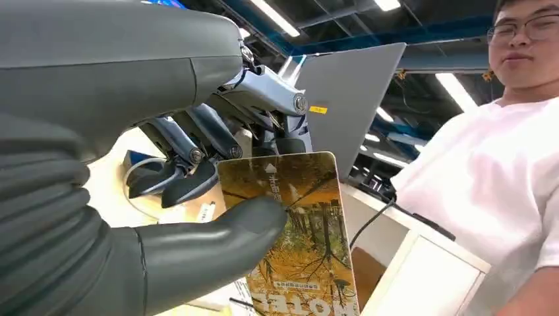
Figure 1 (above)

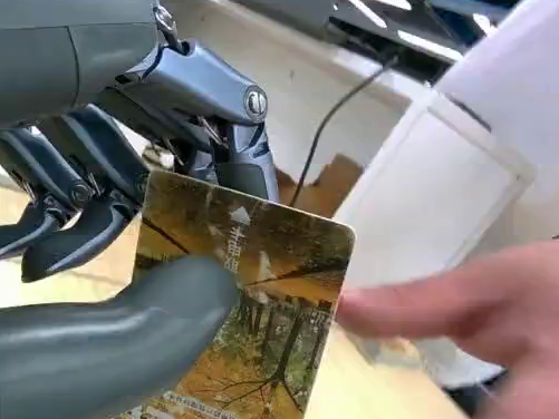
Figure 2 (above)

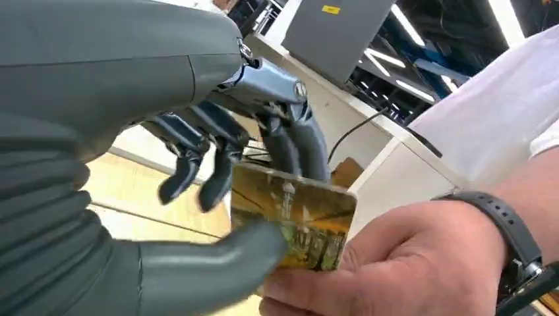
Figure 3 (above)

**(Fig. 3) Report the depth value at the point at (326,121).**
Along the camera's viewing axis, the point at (326,121) is 708 mm out.

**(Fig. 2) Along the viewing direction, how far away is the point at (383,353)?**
The point at (383,353) lies at roughly 531 mm from the camera.

